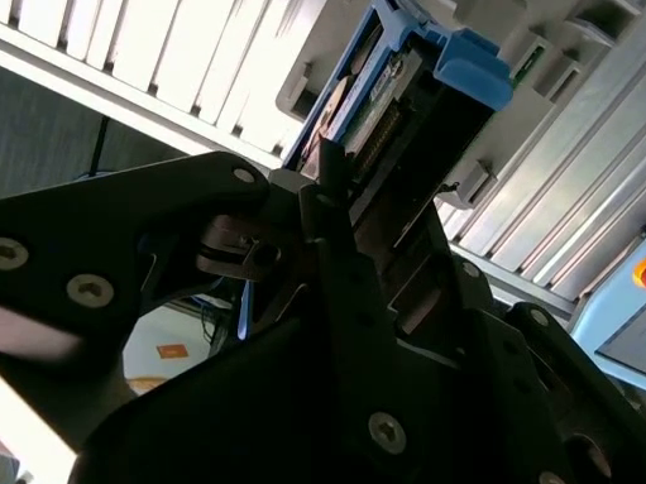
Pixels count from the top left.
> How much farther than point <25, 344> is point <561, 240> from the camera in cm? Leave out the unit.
42.5
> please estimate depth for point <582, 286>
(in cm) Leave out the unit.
52.0
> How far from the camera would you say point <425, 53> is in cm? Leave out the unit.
13.8
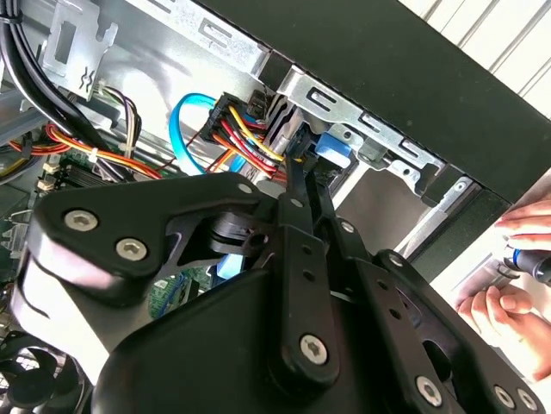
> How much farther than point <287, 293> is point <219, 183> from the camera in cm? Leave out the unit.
3.3
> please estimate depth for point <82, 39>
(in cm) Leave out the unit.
22.0
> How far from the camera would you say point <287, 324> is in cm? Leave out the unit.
6.7
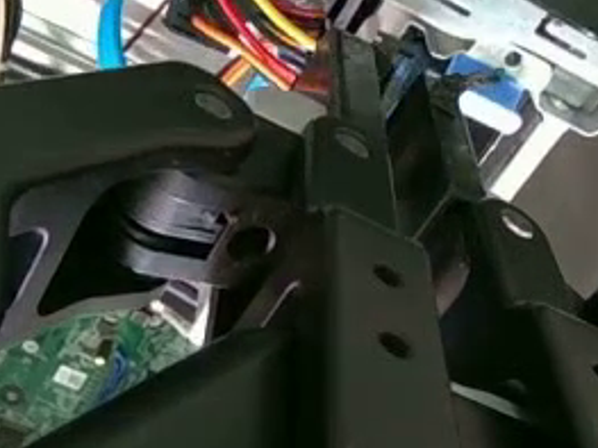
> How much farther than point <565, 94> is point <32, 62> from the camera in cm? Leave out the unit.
16.5
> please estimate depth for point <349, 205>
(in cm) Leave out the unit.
10.8
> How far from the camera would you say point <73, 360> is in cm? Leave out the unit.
41.4
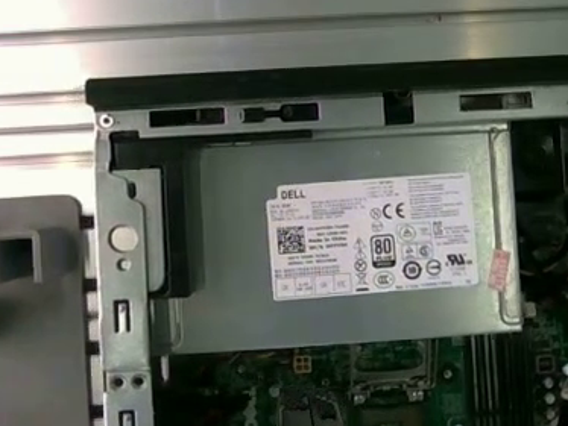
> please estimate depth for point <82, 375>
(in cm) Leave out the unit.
37.5
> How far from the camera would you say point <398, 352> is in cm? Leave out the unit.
36.8
